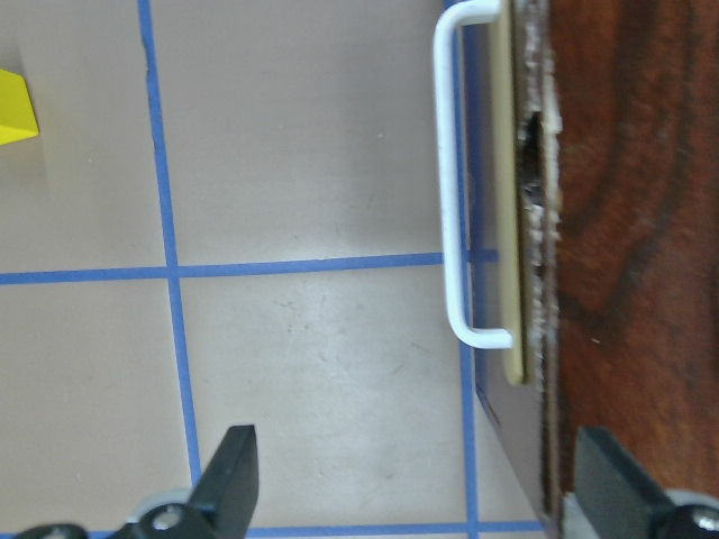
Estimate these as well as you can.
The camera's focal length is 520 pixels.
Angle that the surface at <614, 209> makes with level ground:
1 degree
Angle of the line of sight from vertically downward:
8 degrees
